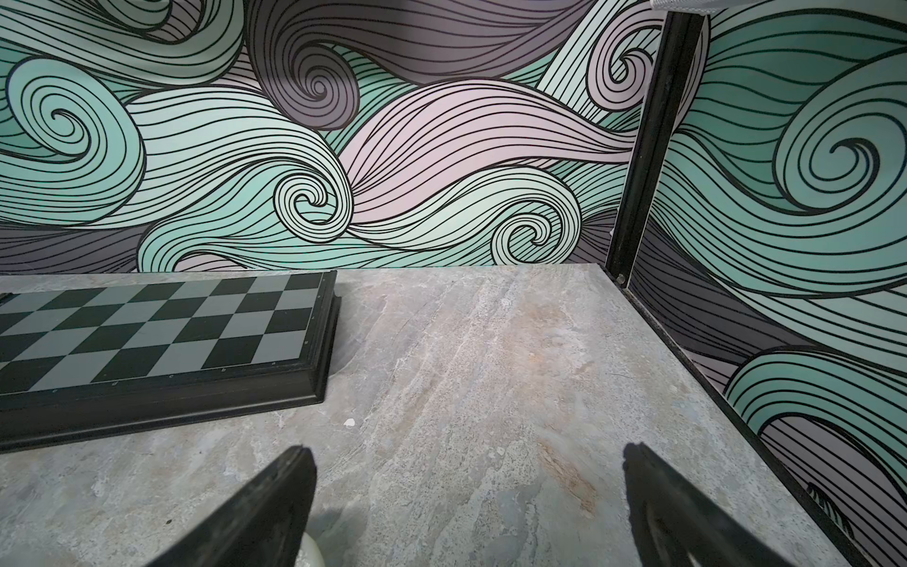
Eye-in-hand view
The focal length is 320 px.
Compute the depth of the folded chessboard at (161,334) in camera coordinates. approx. 0.283 m
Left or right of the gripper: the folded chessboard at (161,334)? left
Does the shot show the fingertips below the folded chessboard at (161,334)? yes
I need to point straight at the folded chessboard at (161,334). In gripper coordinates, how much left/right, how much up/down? left by 0.270 m; down by 0.079 m
